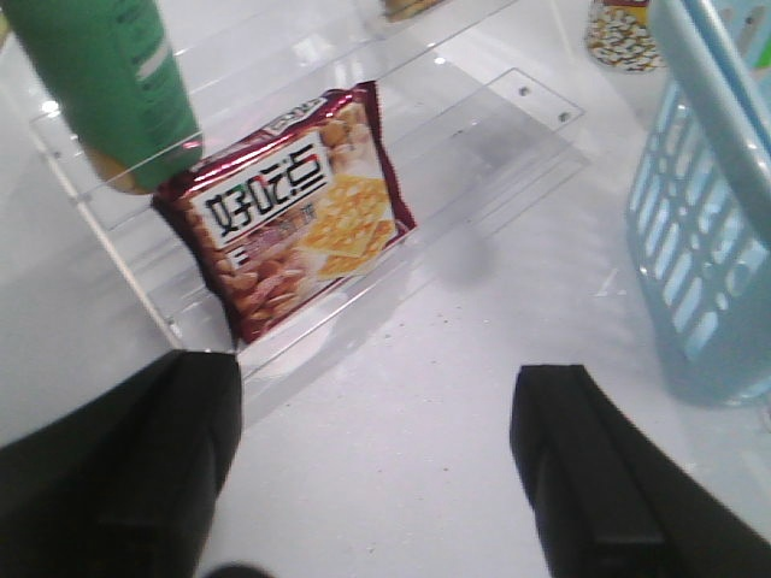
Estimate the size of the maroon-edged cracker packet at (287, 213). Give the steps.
Real size ≈ 13.7 cm
Edges: (200, 267), (386, 154)
Apparent size = sqrt((386 - 200)^2 + (267 - 154)^2) = 218 px
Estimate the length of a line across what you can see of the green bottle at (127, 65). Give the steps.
Real size ≈ 6.2 cm
Edges: (59, 104), (167, 43)
Apparent size = sqrt((167 - 59)^2 + (104 - 43)^2) = 124 px
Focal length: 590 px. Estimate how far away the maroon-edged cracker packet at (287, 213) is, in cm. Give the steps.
Depth = focal length * real size / apparent size = 590 * 13.7 / 218 = 37.1 cm
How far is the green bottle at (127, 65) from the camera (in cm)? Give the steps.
Depth = focal length * real size / apparent size = 590 * 6.2 / 124 = 29.5 cm
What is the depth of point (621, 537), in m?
0.069
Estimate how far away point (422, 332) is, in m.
0.401
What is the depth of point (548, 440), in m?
0.089
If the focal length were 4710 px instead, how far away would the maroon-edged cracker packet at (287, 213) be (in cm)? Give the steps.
Depth = focal length * real size / apparent size = 4710 * 13.7 / 218 = 296.0 cm
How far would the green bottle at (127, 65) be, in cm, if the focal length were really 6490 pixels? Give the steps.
Depth = focal length * real size / apparent size = 6490 * 6.2 / 124 = 324.5 cm
